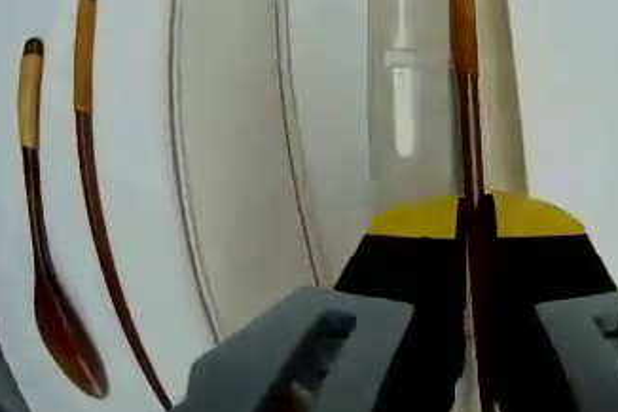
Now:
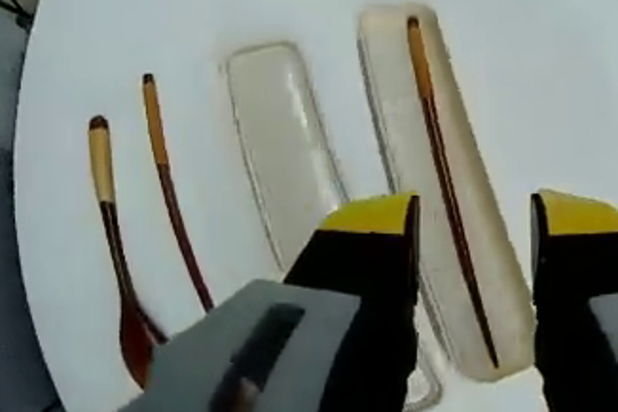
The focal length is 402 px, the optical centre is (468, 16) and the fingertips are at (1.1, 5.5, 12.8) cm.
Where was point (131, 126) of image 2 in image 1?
[63, 57]
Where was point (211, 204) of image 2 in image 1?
[126, 165]
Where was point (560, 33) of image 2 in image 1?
out of view
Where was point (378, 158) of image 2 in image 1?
[363, 127]
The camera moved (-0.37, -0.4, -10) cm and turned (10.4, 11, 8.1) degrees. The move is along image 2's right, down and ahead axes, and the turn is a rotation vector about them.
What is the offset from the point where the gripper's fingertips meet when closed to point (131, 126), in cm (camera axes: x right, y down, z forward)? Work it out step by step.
Match in image 1: (63, 57)
Lens distortion: too large to triangulate
Depth: about 17.4 cm
Right of the camera: about -20.6 cm
Down from the camera: about 6.7 cm
From the fingertips = (right, down, depth) - fingertips = (-20.6, 6.7, 17.4) - (1.1, 5.5, 12.8) = (-21.7, 1.2, 4.6) cm
Between the fingers? no
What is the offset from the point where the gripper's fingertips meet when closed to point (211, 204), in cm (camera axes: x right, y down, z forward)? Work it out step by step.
Match in image 1: (126, 165)
Lens distortion: too large to triangulate
Depth: about 17.0 cm
Right of the camera: about -14.2 cm
Down from the camera: about 10.3 cm
From the fingertips = (right, down, depth) - fingertips = (-14.2, 10.3, 17.0) - (1.1, 5.5, 12.8) = (-15.3, 4.8, 4.2) cm
Between the fingers? no
